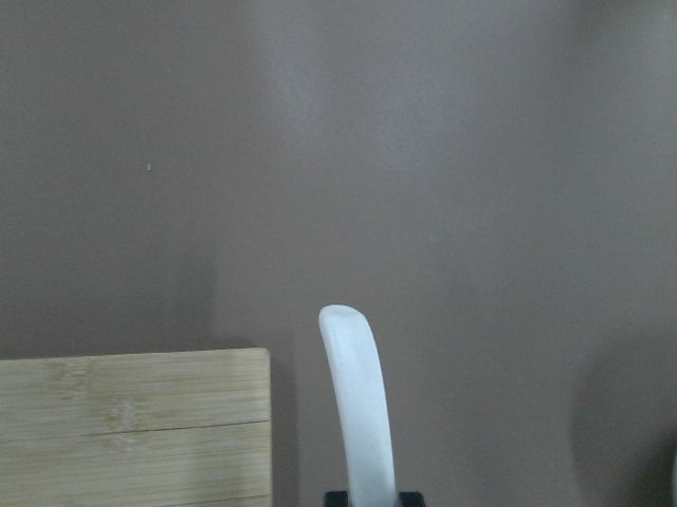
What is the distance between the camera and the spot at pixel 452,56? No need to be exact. The depth is 34 centimeters.
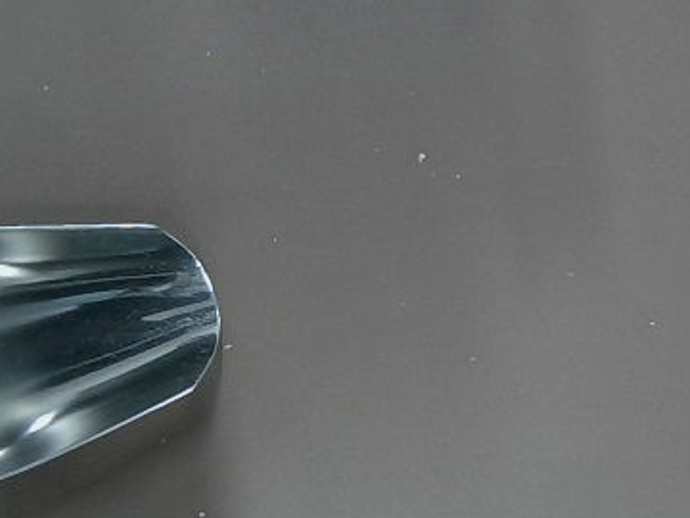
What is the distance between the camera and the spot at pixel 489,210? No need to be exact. The depth is 37 centimeters.
